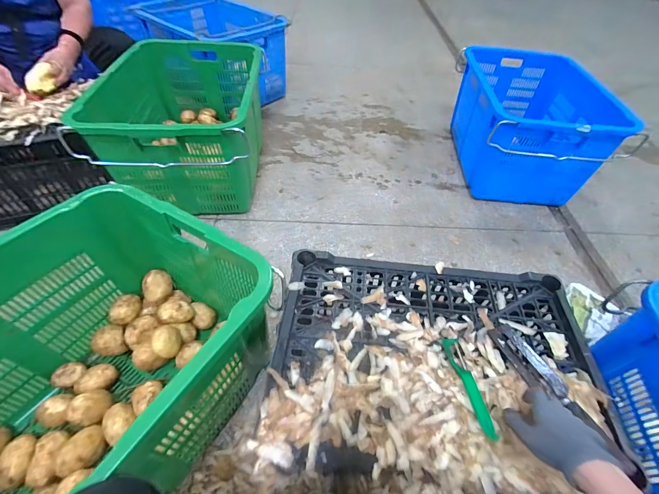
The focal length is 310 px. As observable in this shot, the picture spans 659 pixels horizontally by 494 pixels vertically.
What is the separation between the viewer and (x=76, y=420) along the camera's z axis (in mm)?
656

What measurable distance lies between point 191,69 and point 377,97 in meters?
0.920

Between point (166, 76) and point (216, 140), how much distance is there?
695 mm

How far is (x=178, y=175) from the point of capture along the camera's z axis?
39.52 inches

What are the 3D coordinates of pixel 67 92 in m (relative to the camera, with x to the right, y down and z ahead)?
(-0.900, -0.532, 1.133)

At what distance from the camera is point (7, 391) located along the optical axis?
27.16 inches

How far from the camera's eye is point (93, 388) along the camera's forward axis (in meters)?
0.713

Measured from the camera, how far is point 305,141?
1.469 metres

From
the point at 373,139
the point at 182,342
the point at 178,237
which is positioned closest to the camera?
the point at 178,237

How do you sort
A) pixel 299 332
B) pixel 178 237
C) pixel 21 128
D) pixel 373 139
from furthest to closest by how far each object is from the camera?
1. pixel 373 139
2. pixel 21 128
3. pixel 178 237
4. pixel 299 332

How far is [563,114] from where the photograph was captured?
1.201m

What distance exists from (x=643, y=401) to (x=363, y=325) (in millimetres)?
508

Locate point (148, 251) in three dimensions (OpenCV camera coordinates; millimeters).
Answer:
(-445, 11, 798)

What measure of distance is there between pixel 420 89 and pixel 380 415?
1838 mm

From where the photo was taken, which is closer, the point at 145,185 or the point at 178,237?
the point at 178,237

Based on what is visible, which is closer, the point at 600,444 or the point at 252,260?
the point at 600,444

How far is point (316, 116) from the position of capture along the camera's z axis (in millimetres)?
1608

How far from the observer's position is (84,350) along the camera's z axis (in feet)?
2.589

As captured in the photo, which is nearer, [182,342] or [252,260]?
[252,260]

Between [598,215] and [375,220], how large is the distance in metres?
0.790

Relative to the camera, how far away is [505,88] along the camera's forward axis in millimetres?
1356

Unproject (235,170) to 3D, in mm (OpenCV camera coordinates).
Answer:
(-292, -239, 1002)

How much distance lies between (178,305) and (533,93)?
160.4 centimetres
